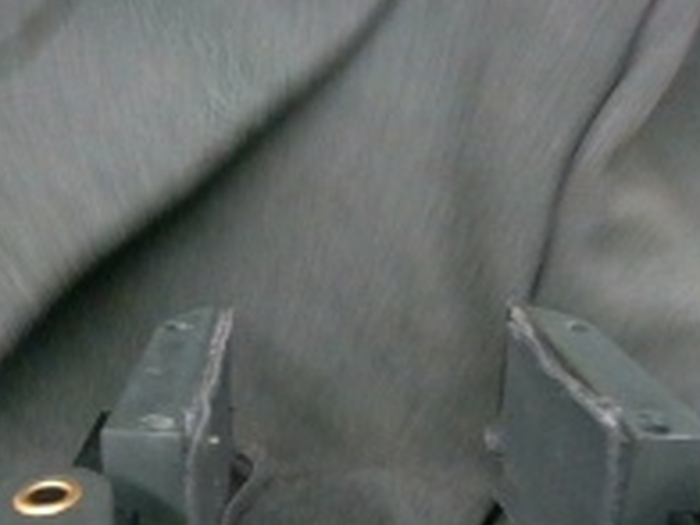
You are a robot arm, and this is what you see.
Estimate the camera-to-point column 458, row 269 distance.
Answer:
14 centimetres.
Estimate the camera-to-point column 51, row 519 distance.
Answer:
6 centimetres.
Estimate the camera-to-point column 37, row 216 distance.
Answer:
14 centimetres.
